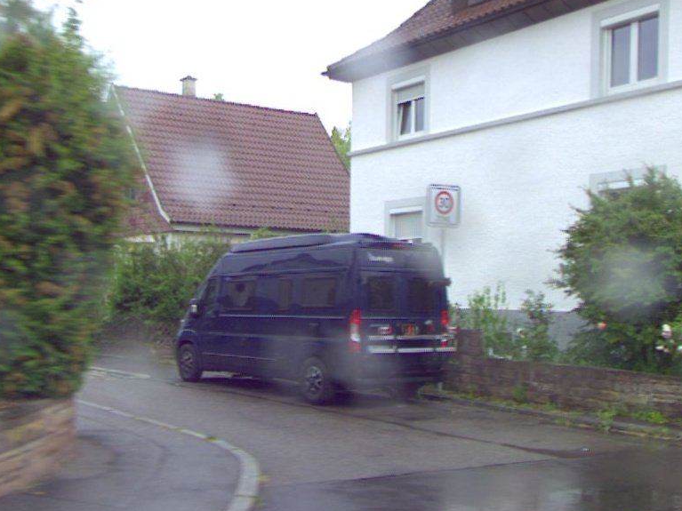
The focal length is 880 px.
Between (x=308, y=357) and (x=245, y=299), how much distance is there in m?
2.17

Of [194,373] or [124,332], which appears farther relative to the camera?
[124,332]

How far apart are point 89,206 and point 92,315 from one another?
88cm

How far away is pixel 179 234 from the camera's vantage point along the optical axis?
29190mm

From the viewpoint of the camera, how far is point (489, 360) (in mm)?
14514

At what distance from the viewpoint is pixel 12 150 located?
6.30 metres

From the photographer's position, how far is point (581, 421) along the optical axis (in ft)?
41.0

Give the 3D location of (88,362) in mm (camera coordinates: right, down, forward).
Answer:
(-2291, 926, 7678)

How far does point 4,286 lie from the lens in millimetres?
6358

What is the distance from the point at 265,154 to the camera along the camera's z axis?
34038mm

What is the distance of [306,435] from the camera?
32.4 feet

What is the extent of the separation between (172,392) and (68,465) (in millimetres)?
6749

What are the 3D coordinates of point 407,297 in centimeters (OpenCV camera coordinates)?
(98, 63, 1362)

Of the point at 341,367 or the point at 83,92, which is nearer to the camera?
the point at 83,92

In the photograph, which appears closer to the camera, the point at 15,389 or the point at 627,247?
the point at 15,389

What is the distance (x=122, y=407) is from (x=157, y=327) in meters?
13.4

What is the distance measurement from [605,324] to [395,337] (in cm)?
310

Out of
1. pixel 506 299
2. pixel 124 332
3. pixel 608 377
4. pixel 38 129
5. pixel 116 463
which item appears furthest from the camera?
pixel 124 332

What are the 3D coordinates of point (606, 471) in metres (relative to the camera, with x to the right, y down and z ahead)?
(3.72, 2.96, 12.81)

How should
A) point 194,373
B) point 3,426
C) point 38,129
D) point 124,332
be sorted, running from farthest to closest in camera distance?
point 124,332 → point 194,373 → point 38,129 → point 3,426

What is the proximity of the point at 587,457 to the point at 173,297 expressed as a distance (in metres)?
13.6

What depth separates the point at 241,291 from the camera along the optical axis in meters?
15.5

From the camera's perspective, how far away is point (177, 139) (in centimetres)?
3177
